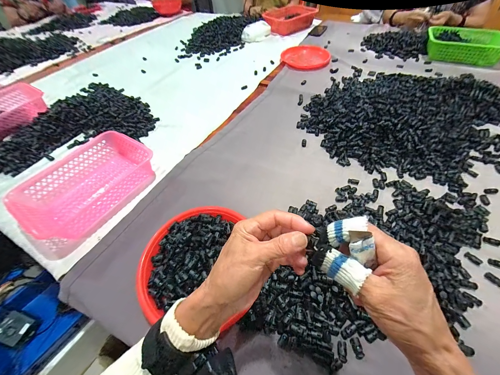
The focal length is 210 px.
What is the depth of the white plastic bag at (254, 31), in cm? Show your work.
Edge pixels: (241, 37), (270, 26)
Physical size ≈ 17.3 cm
Size in the image = √((270 − 241)² + (37 − 26)²) = 31 px
Depth = focal length × physical size / size in the image = 210 × 17.3 / 31 = 117.2 cm
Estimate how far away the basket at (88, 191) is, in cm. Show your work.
Edge pixels: (23, 231), (151, 151)
Physical size ≈ 40.8 cm
Size in the image = √((151 − 23)² + (231 − 151)²) = 151 px
Depth = focal length × physical size / size in the image = 210 × 40.8 / 151 = 56.7 cm
